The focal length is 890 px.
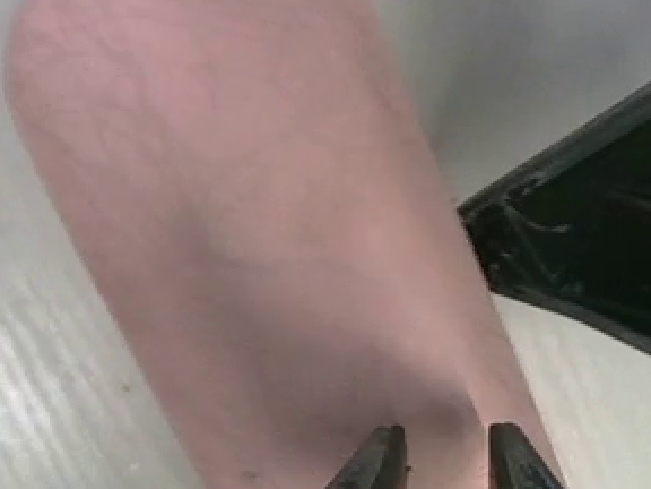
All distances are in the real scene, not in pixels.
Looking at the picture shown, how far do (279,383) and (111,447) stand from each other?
45 mm

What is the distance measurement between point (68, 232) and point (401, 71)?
0.238ft

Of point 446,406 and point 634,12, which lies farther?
point 634,12

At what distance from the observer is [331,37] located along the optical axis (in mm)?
154

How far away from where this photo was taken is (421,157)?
161 millimetres

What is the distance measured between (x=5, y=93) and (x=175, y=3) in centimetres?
4.4

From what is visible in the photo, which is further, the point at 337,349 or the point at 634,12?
the point at 634,12

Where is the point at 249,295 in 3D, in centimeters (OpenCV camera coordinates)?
(-1.3, 0.9, 15.6)

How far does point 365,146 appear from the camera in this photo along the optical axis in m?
0.15

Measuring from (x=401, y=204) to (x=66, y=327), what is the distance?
72 mm

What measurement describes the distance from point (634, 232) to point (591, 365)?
6.9cm

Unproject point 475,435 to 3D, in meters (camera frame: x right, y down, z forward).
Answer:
(0.027, 0.034, 0.154)

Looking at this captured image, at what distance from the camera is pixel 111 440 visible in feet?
0.60

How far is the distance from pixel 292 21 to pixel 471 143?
0.179 ft

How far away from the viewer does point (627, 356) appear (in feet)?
0.65

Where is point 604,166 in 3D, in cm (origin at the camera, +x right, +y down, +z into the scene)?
(4.4, -1.2, 13.6)

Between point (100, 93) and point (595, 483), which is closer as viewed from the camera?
point (100, 93)

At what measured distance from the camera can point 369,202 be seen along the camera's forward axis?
15.1 centimetres

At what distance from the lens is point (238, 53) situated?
150 mm

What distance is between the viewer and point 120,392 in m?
0.18

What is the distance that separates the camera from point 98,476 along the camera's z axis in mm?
181
